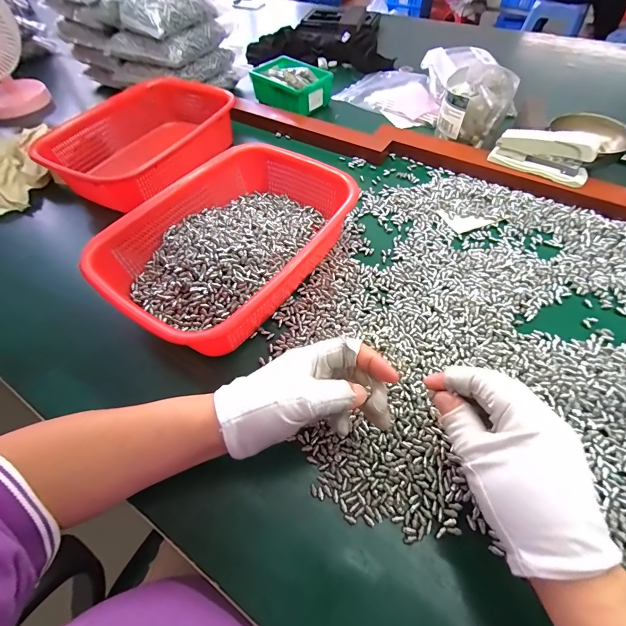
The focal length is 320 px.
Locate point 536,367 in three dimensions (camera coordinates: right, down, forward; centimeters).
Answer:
(21.6, 5.2, 30.7)

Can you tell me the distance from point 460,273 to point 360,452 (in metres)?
0.241

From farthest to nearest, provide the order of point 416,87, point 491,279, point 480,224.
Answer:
point 416,87
point 480,224
point 491,279

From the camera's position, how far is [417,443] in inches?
10.98

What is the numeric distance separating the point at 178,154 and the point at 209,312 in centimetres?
27.7

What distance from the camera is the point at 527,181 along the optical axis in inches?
17.74

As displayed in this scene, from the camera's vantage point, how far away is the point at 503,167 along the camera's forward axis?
1.543 feet

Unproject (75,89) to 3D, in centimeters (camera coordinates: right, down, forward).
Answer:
(-83.4, -78.4, 111.3)

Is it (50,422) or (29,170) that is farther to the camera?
(29,170)

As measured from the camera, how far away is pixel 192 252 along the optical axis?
36.3 cm

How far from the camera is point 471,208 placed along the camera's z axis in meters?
0.439

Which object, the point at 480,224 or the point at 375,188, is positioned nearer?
the point at 480,224

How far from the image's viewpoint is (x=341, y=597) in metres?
0.229

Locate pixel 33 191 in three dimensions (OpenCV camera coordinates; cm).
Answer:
(-45.3, -19.7, 51.4)

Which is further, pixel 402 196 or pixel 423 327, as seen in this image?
pixel 402 196

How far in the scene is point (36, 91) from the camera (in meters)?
0.690

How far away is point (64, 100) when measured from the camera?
3.515 ft

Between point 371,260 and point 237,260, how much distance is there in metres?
0.167

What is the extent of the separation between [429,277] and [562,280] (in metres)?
0.151

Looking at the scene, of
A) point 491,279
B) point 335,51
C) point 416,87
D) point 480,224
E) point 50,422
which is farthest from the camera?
point 335,51

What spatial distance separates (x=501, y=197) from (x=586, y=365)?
0.250m

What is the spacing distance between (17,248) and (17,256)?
1.03 inches

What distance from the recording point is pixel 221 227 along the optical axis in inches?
15.45
